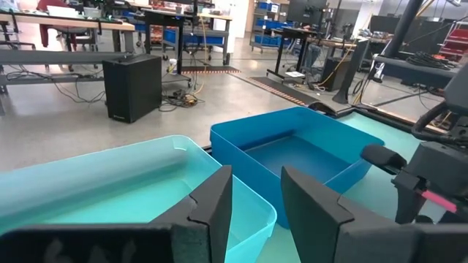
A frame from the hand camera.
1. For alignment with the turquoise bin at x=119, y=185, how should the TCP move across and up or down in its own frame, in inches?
6.6 in left, 4.6 in down
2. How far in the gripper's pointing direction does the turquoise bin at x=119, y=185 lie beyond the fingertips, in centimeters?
17.5 cm
